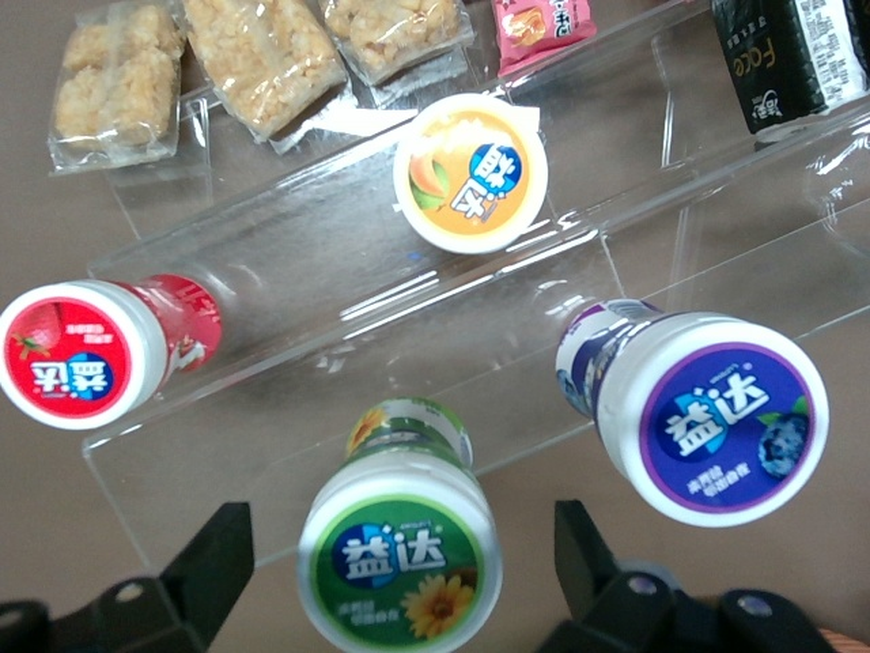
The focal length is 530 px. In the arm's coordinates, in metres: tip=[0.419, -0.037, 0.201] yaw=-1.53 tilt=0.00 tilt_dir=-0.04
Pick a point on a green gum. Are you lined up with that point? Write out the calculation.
Green gum: at (400, 547)
Spot straight below the gripper: (408, 507)
Offset right in the picture ≈ -0.001 m
Offset up in the picture ≈ -0.001 m
Picture right, in the arm's axes = (cos(yaw), sin(yaw)) = (cos(-1.53), sin(-1.53)) = (0.041, -0.999)
Picture up, in the arm's axes = (-sin(yaw), cos(yaw)) = (0.999, 0.041)
Move = offset right × picture right + offset up × picture up = -0.001 × (0.041, -0.999) + (-0.001) × (0.999, 0.041) = (-0.001, 0.001) m
Target = tip + move = (0.419, -0.037) + (-0.001, 0.001) = (0.418, -0.036) m
Distance to move = √((-0.001)² + 0.001²) = 0.001 m
Lined up (within 0.02 m)? 0.001 < 0.02, so yes
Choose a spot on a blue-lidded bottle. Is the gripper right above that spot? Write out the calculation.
Blue-lidded bottle: at (714, 419)
Spot straight below the gripper: (408, 507)
Offset right in the picture ≈ 0.079 m
Offset up in the picture ≈ 0.031 m
Picture right, in the arm's axes = (cos(yaw), sin(yaw)) = (cos(-1.53), sin(-1.53)) = (0.041, -0.999)
Picture up, in the arm's axes = (-sin(yaw), cos(yaw)) = (0.999, 0.041)
Move = offset right × picture right + offset up × picture up = 0.079 × (0.041, -0.999) + 0.031 × (0.999, 0.041) = (0.034, -0.078) m
Target = tip + move = (0.419, -0.037) + (0.034, -0.078) = (0.453, -0.115) m
Distance to move = √(0.034² + (-0.078)²) = 0.085 m
Lined up (within 0.02 m)? 0.085 ≥ 0.02, so no
